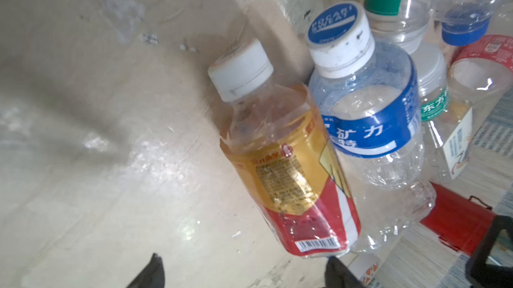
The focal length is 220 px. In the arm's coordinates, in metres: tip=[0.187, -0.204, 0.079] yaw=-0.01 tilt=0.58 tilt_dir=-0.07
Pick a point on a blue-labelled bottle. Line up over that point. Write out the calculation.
Blue-labelled bottle: at (373, 126)
Where the gripper would land: (184, 179)
Offset right in the picture ≈ 0.094 m
Offset up in the picture ≈ 0.035 m
Picture right, in the arm's axes = (cos(yaw), sin(yaw)) = (cos(-0.01), sin(-0.01)) = (1.000, -0.010)
Picture up, in the arm's axes = (-sin(yaw), cos(yaw)) = (0.010, 1.000)
Move = offset right · picture right + offset up · picture up = 0.094 · (1.000, -0.010) + 0.035 · (0.010, 1.000) = (0.094, 0.034) m
Goal = tip + move = (0.187, -0.204) + (0.094, 0.034) = (0.281, -0.170) m
Length of the move = √(0.094² + 0.034²) = 0.100 m
Lined up before the move (within 0.02 m)? 0.100 ≥ 0.02, so no
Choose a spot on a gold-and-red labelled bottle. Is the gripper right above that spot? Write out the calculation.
Gold-and-red labelled bottle: at (286, 167)
Where the gripper would land: (184, 179)
Offset right in the picture ≈ 0.035 m
Offset up in the picture ≈ 0.026 m
Picture right, in the arm's axes = (cos(yaw), sin(yaw)) = (cos(-0.01), sin(-0.01)) = (1.000, -0.010)
Picture up, in the arm's axes = (-sin(yaw), cos(yaw)) = (0.010, 1.000)
Move = offset right · picture right + offset up · picture up = 0.035 · (1.000, -0.010) + 0.026 · (0.010, 1.000) = (0.035, 0.026) m
Goal = tip + move = (0.187, -0.204) + (0.035, 0.026) = (0.222, -0.178) m
Length of the move = √(0.035² + 0.026²) = 0.044 m
Lined up (within 0.02 m)? 0.044 ≥ 0.02, so no
